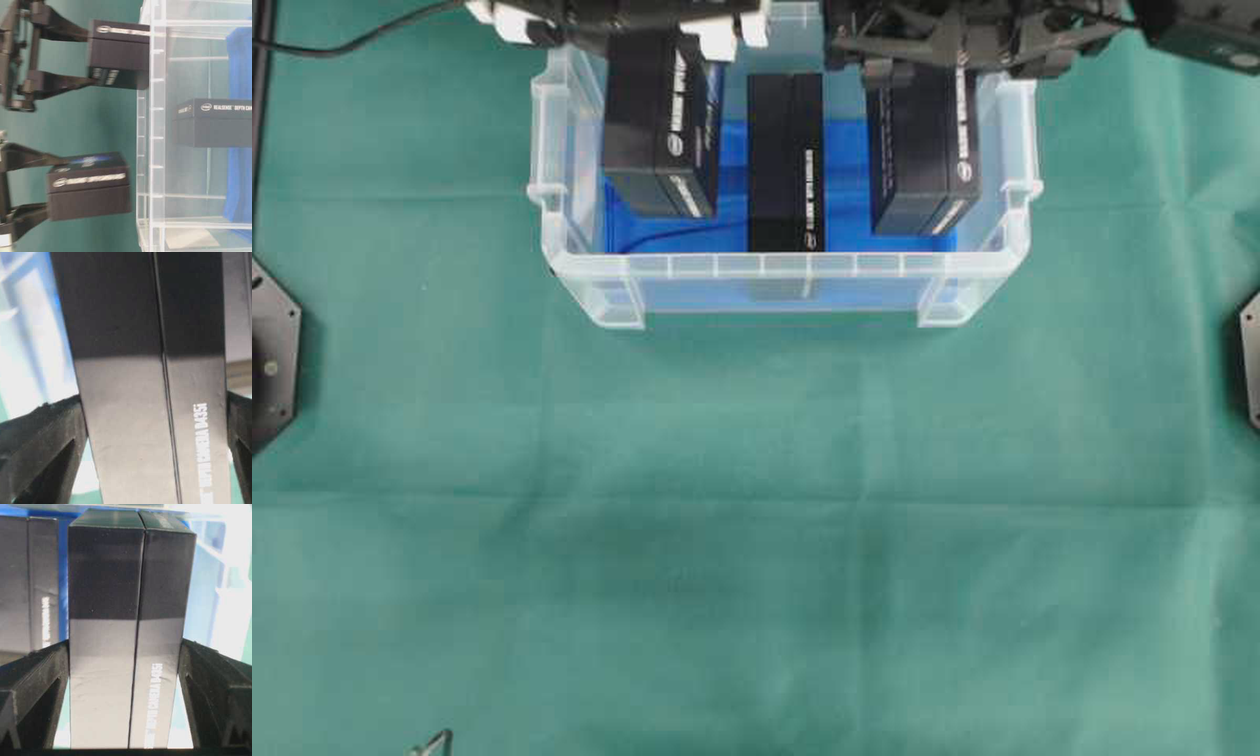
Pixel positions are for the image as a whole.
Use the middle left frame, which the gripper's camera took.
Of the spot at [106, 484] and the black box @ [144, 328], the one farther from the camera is the spot at [106, 484].
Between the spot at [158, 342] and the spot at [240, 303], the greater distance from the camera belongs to the spot at [240, 303].
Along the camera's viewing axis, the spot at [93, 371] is 14.4 cm out.
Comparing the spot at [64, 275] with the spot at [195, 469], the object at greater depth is the spot at [195, 469].
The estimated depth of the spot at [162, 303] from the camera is 13.3 cm.
